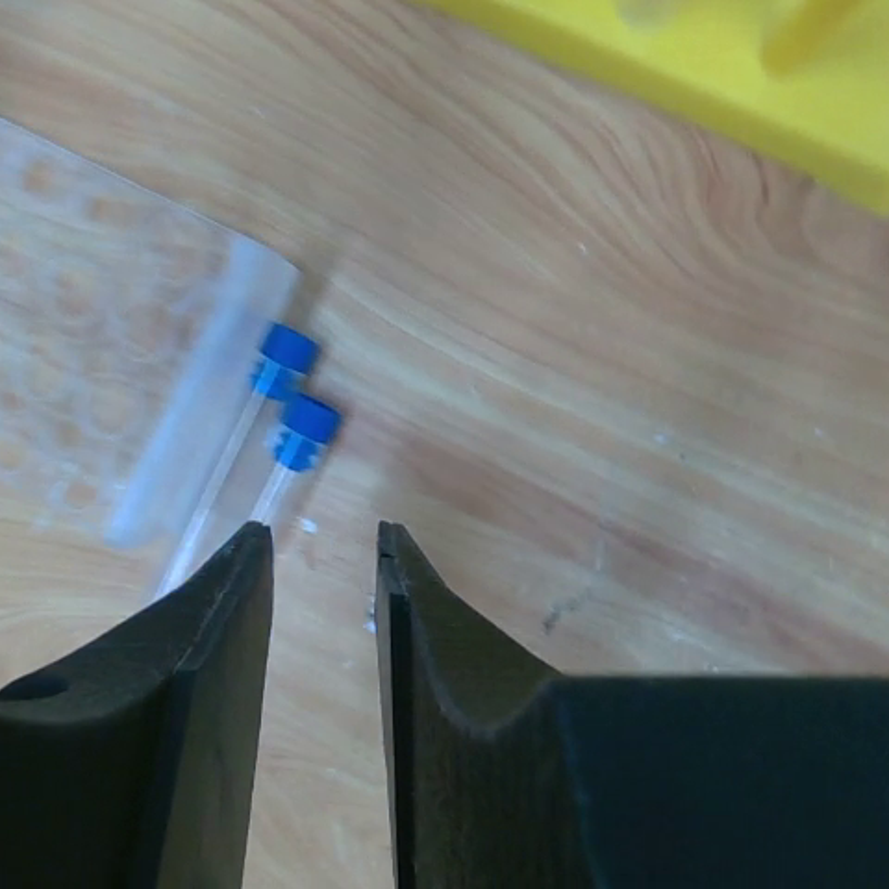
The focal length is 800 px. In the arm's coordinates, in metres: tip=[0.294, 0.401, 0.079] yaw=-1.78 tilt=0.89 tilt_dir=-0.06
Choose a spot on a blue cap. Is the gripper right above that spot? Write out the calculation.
Blue cap: pixel (312, 421)
Going straight down, the gripper lands at: (371, 518)
Error right in the picture ≈ -0.013 m
Error up in the picture ≈ 0.024 m
Picture right, in the arm's axes = (cos(yaw), sin(yaw)) = (cos(-1.78), sin(-1.78)) = (-0.208, -0.978)
Picture up, in the arm's axes = (-sin(yaw), cos(yaw)) = (0.978, -0.208)
Move = error right · picture right + error up · picture up = -0.013 · (-0.208, -0.978) + 0.024 · (0.978, -0.208) = (0.026, 0.008) m
Target = tip + move = (0.294, 0.401) + (0.026, 0.008) = (0.320, 0.409) m
Distance to move = √(0.026² + 0.008²) = 0.027 m
Lined up (within 0.02 m)? 0.027 ≥ 0.02, so no
